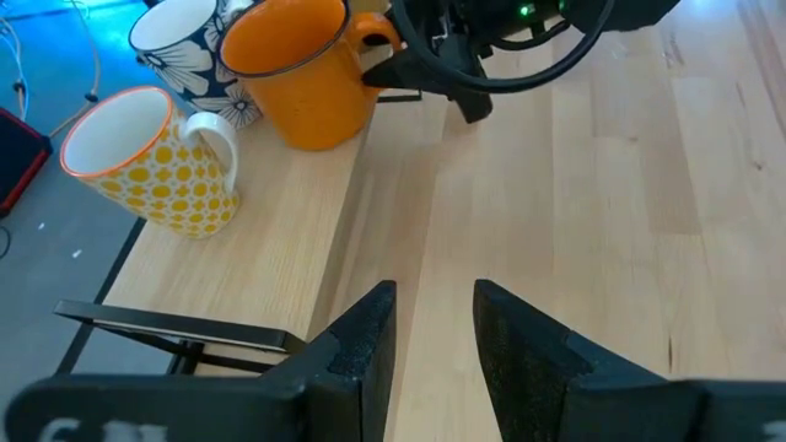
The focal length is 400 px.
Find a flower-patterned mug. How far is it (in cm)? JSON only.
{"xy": [138, 154], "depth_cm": 25.9}
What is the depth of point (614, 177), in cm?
45.6
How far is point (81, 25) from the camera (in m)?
3.041
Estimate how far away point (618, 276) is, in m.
0.399
